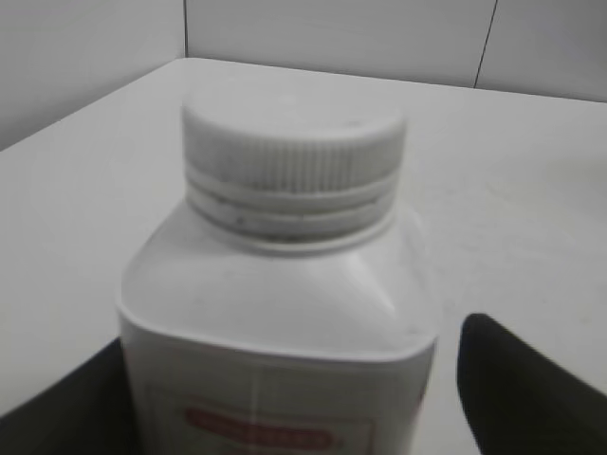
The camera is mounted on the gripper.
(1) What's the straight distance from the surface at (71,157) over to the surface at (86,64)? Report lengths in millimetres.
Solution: Straight line: 168 mm.
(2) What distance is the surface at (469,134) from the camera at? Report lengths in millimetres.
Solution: 482 mm or so.
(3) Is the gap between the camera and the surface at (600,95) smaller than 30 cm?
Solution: nope
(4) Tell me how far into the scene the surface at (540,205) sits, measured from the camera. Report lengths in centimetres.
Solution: Maybe 35.1 cm.
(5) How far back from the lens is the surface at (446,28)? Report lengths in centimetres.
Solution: Maybe 63.0 cm.
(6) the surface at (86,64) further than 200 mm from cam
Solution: yep
